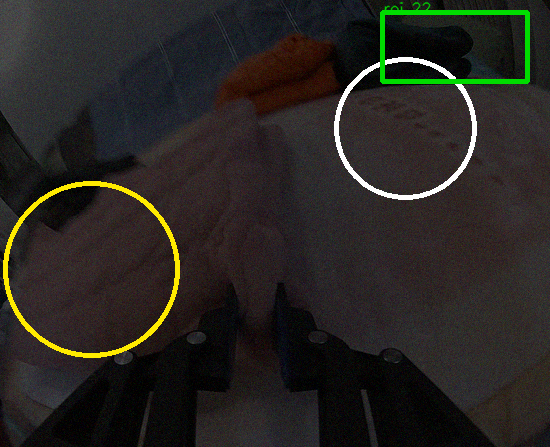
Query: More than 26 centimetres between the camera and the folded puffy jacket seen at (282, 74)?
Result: yes
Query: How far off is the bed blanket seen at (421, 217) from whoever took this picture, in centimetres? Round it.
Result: 15 centimetres
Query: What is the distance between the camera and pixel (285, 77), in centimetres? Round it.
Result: 34 centimetres
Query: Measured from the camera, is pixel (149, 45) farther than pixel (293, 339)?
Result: yes
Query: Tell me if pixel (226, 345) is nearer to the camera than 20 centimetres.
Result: yes
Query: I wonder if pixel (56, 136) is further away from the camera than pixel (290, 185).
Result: yes
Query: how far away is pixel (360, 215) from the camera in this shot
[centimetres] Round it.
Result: 17 centimetres
